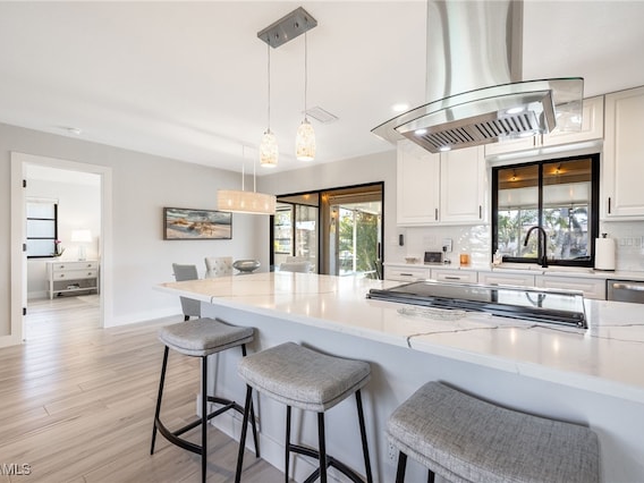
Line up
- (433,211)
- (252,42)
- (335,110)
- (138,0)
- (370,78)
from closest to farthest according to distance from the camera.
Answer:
(138,0)
(252,42)
(370,78)
(335,110)
(433,211)

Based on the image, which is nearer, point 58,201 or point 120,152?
point 120,152

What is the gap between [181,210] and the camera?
4.93 m

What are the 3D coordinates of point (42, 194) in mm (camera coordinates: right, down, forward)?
(-5656, -953, 6193)

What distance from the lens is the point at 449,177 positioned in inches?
139

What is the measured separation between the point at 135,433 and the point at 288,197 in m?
4.27

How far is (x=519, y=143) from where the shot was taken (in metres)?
3.06

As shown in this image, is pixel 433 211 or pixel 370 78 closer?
pixel 370 78

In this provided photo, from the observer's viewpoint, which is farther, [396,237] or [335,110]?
[396,237]

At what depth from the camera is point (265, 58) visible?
2146 mm

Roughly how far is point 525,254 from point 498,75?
2.76m

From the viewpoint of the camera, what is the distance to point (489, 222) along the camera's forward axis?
349 centimetres

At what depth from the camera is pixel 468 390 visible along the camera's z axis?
1113 millimetres

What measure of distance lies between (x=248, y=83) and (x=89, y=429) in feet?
8.78

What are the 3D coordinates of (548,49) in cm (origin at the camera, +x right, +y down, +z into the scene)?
(143, -122, 201)

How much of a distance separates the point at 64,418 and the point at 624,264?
460 cm

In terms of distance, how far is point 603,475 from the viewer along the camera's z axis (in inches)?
36.3

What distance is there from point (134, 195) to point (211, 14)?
11.4ft

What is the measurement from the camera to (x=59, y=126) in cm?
344

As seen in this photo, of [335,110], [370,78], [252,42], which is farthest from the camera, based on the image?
[335,110]

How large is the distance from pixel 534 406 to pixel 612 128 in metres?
2.82

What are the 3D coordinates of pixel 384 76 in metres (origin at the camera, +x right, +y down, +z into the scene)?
(0.48, -1.26, 2.40)

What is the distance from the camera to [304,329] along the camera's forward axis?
160 cm
